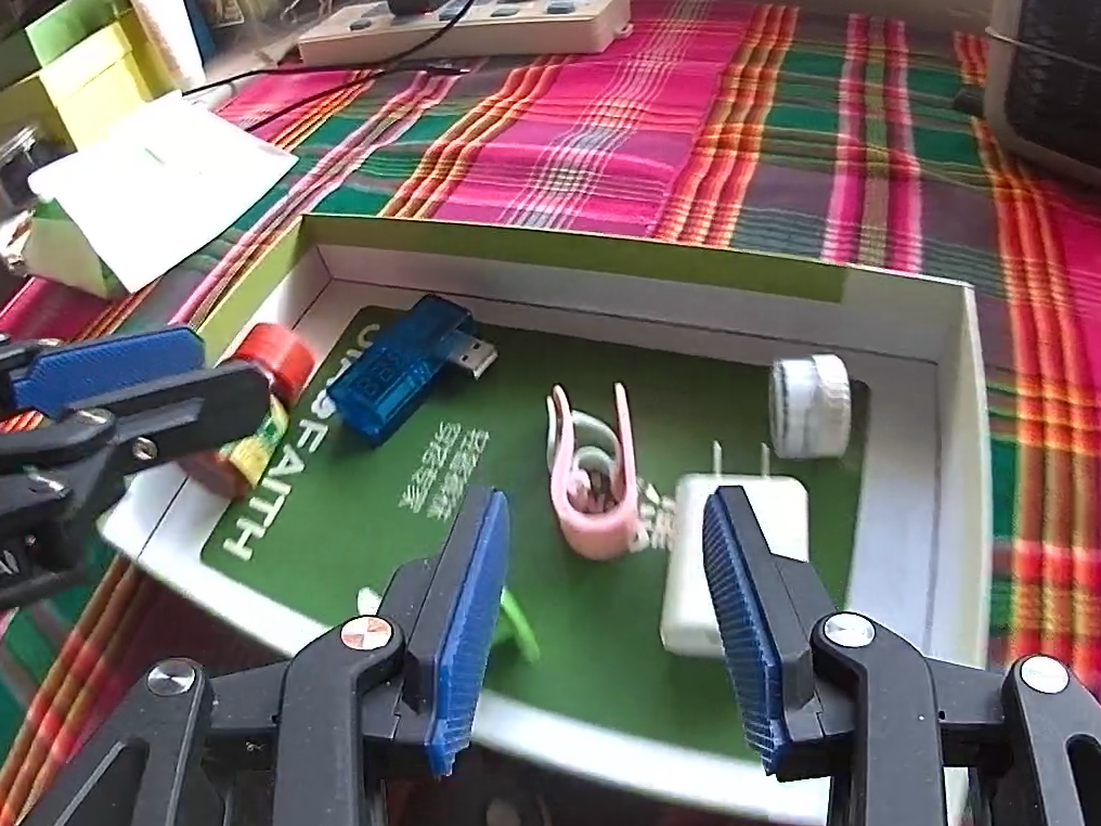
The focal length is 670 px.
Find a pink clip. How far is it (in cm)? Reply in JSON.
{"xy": [594, 488], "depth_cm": 17.1}
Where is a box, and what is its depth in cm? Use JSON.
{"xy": [624, 712], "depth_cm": 14.1}
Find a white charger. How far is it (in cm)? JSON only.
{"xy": [780, 498], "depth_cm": 15.4}
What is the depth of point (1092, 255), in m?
0.23
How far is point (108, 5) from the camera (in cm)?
46.4
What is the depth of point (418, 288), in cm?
25.2
